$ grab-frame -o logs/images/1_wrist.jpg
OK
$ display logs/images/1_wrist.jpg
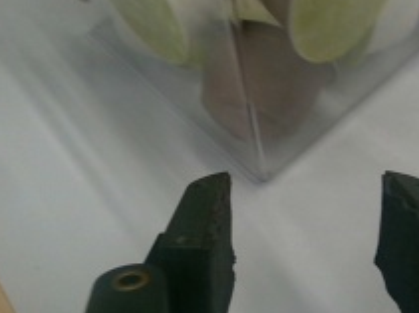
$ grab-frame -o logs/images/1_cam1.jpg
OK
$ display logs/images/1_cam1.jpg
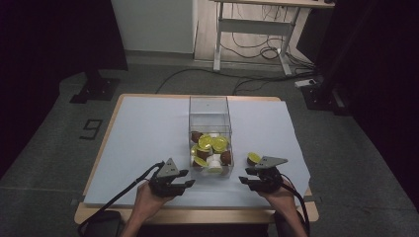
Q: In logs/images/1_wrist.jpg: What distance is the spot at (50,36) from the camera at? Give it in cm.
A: 24.8 centimetres
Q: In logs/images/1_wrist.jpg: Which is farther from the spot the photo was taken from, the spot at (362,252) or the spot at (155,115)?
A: the spot at (155,115)
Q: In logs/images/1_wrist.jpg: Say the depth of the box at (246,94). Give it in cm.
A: 14.0 centimetres
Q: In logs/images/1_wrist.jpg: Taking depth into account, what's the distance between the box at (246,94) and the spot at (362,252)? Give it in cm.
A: 7.2 centimetres
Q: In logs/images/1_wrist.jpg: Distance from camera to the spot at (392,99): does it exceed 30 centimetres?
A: no
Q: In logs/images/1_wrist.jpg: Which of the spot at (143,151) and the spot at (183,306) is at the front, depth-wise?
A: the spot at (183,306)
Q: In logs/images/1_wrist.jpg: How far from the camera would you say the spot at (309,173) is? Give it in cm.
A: 17.5 centimetres
